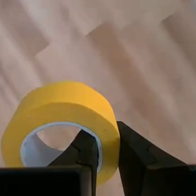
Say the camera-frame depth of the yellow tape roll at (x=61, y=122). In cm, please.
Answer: 7.7 cm.
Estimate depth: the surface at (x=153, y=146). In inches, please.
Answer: 2.9 in.
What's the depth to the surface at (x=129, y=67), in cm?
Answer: 24.3 cm.
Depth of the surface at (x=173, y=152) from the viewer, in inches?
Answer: 9.7 in.
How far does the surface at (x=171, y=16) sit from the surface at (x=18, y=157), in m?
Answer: 0.249 m.
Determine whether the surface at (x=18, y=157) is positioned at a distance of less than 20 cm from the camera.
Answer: Yes.
